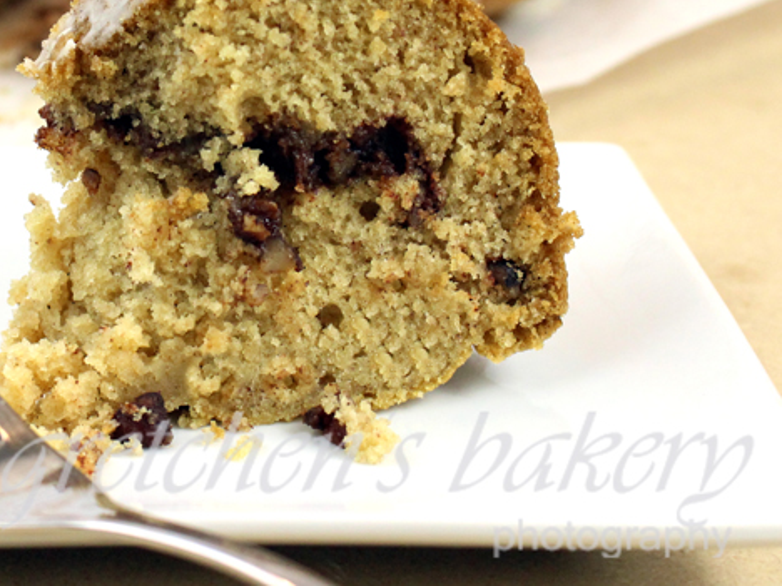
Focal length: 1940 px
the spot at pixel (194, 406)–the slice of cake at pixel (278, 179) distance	1.5 inches.
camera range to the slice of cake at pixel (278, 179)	11.7 inches.
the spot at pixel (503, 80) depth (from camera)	11.5 inches.
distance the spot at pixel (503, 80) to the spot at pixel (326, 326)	1.9 inches.
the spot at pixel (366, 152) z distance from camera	11.7 inches.
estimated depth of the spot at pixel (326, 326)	12.0 inches.
